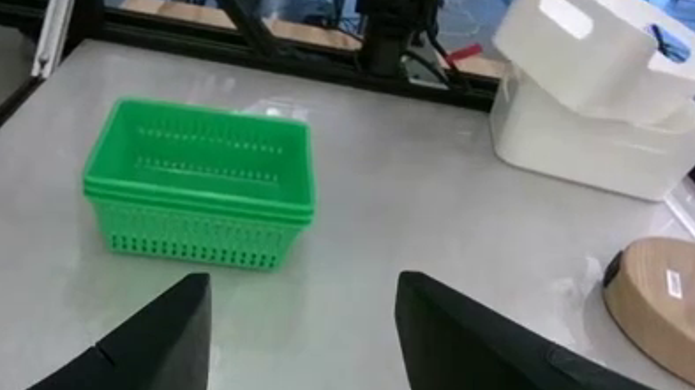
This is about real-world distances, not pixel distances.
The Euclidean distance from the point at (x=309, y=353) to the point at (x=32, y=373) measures 16 centimeters.
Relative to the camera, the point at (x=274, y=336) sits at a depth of 37 centimeters.
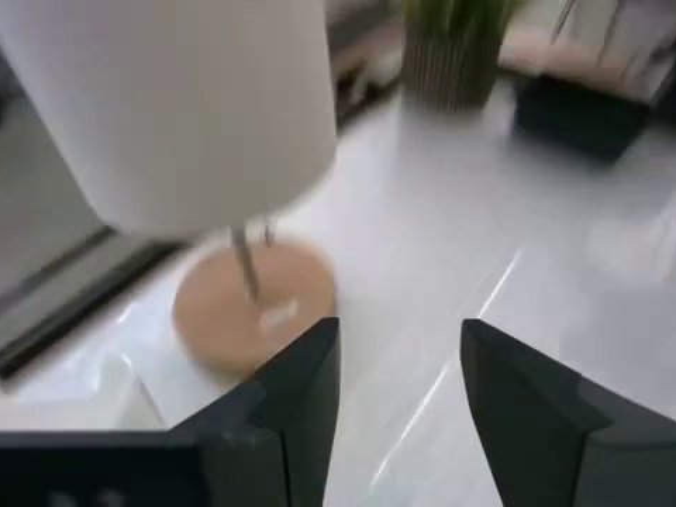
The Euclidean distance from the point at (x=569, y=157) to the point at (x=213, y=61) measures 50 centimeters.
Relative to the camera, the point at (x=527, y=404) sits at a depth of 7 centimeters.
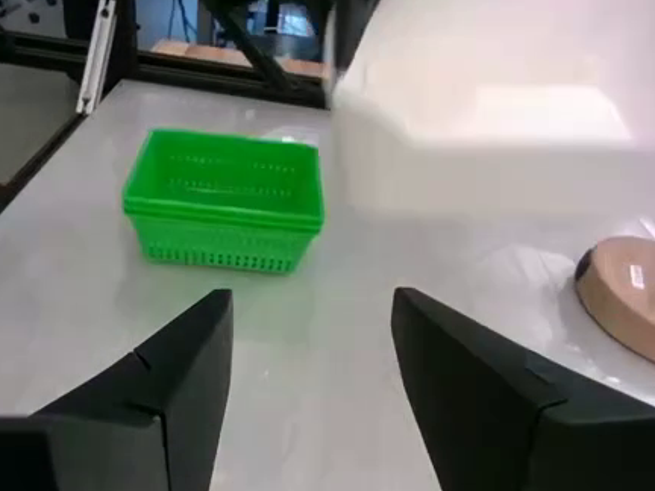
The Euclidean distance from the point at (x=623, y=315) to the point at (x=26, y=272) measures 48 centimeters.
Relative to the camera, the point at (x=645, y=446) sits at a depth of 5 centimeters.
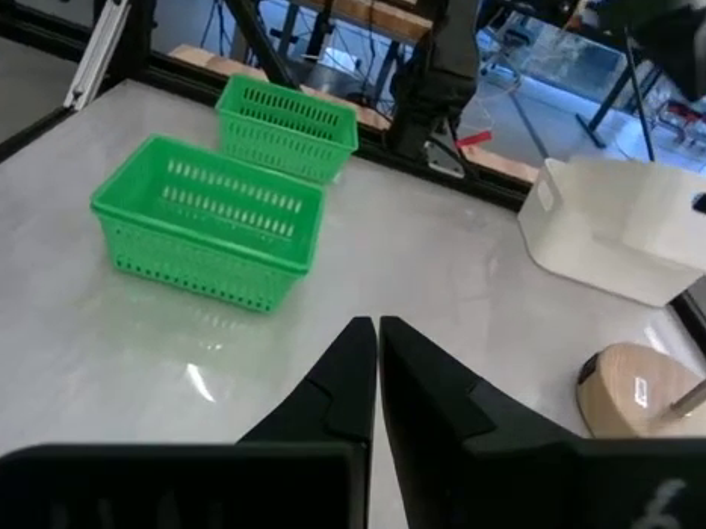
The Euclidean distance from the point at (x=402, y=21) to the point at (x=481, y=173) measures 99 centimeters.
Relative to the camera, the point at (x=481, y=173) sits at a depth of 69 centimeters.
